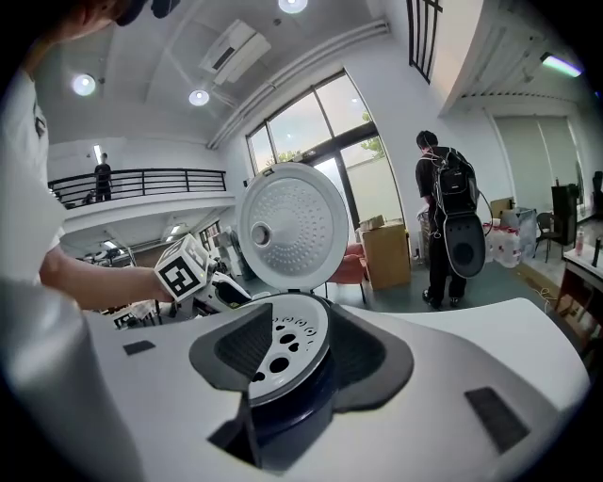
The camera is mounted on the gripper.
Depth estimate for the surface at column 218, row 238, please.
3.792 m or so.
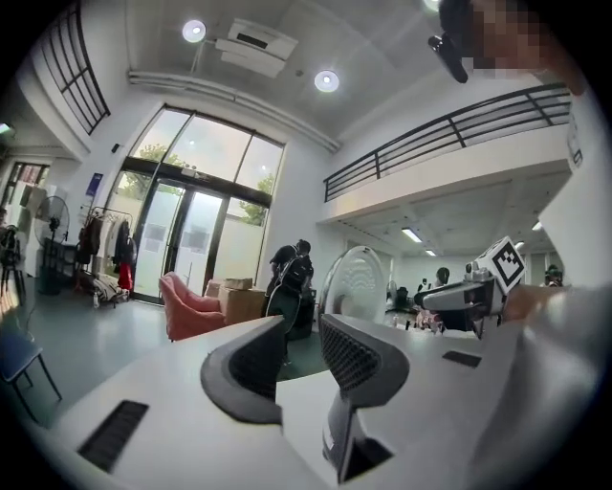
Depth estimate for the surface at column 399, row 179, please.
1.873 m or so.
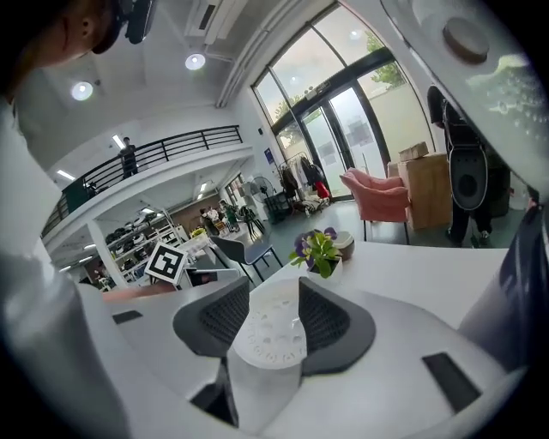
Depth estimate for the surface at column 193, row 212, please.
4.745 m or so.
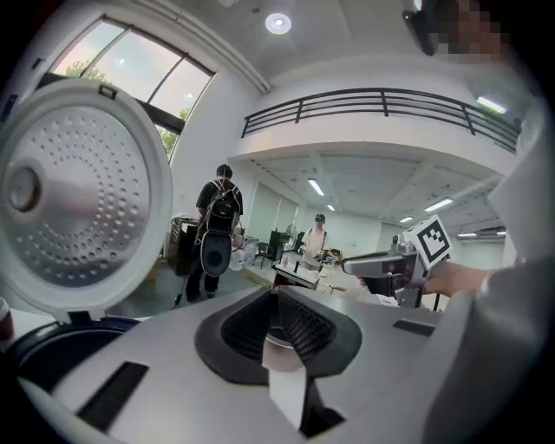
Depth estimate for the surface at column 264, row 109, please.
2.604 m or so.
